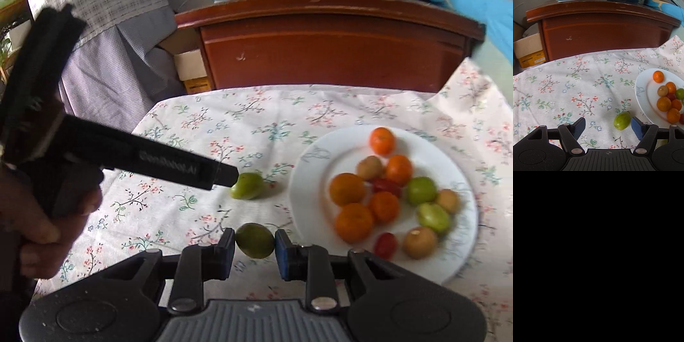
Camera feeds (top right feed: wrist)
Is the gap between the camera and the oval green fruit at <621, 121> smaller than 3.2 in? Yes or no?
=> no
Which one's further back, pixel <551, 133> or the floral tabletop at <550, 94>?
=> the floral tabletop at <550, 94>
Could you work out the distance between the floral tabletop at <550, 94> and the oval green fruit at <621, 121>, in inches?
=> 6.4 in
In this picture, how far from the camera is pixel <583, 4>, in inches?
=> 7.4 in
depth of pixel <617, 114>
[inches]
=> 8.1 in
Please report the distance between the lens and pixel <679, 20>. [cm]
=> 27.0 cm
